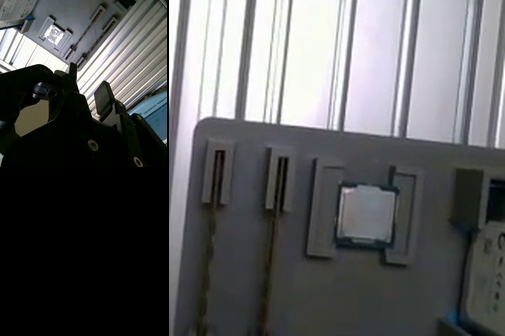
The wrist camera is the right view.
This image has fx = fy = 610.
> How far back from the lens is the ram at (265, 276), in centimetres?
36.1
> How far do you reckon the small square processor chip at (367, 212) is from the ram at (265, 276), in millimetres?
72
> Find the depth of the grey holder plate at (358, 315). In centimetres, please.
37.3
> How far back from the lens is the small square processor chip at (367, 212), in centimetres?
36.1
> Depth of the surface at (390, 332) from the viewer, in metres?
0.377
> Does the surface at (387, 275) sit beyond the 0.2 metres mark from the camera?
Yes.
